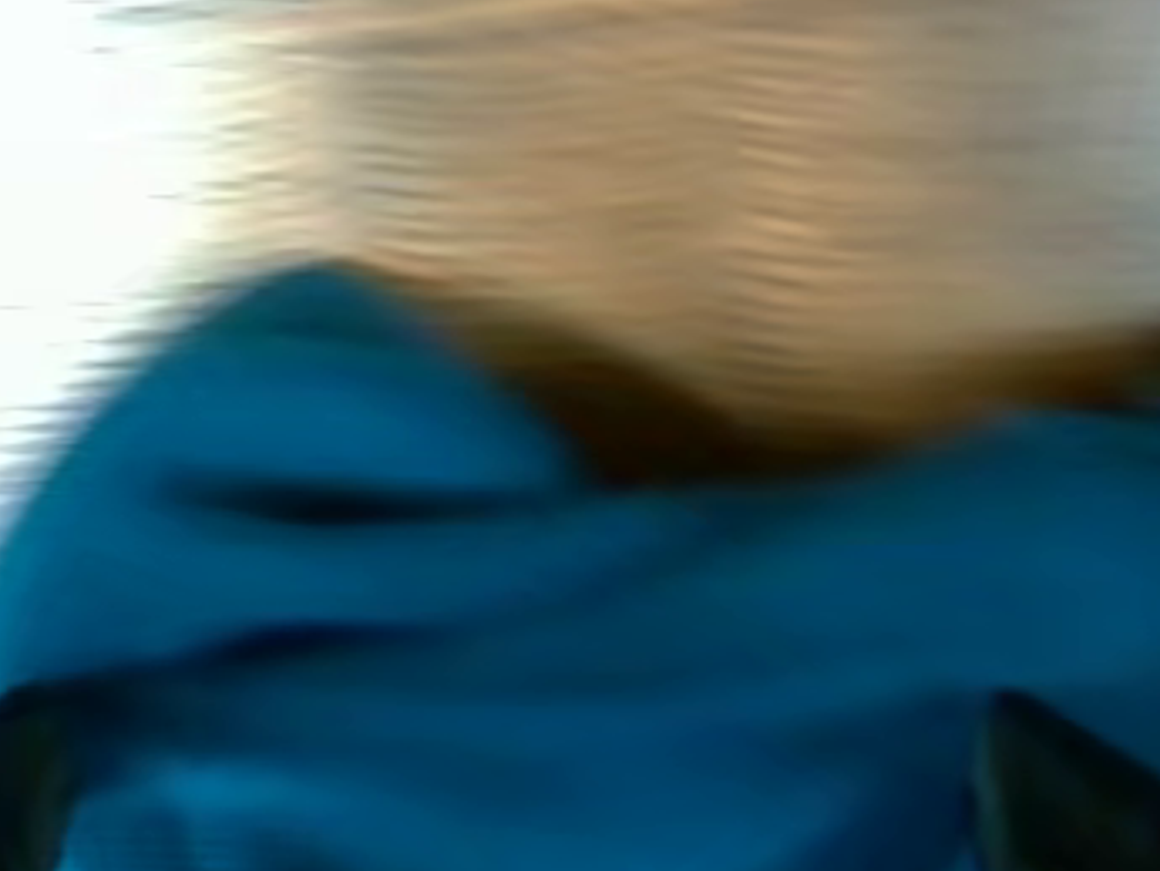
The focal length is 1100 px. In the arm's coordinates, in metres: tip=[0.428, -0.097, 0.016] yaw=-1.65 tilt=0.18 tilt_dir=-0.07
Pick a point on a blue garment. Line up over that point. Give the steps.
Blue garment: pixel (536, 714)
Spot straight below the gripper: (519, 631)
Gap right in the image ≈ 0.002 m
Gap up in the image ≈ -0.011 m
Image right, in the arm's axes = (cos(yaw), sin(yaw)) = (cos(-1.65), sin(-1.65)) = (-0.079, -0.997)
Image up, in the arm's axes = (-sin(yaw), cos(yaw)) = (0.997, -0.079)
Move = gap right × image right + gap up × image up = 0.002 × (-0.079, -0.997) + (-0.011) × (0.997, -0.079) = (-0.011, -0.001) m
Target = tip + move = (0.428, -0.097) + (-0.011, -0.001) = (0.417, -0.098) m
Distance to move = √((-0.011)² + (-0.001)²) = 0.011 m
Lined up before the move (within 0.02 m)? 0.011 < 0.02, so yes
